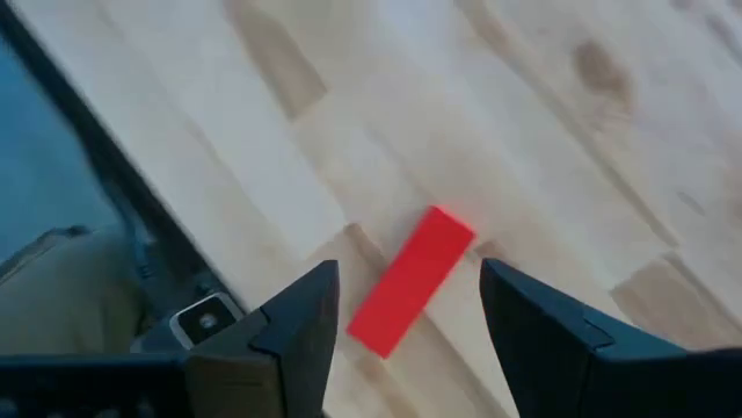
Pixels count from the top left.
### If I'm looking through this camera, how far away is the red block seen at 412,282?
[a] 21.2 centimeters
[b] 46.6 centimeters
a

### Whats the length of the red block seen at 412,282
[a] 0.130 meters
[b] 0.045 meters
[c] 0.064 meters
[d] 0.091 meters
d

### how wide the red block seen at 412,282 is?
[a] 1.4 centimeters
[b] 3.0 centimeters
b

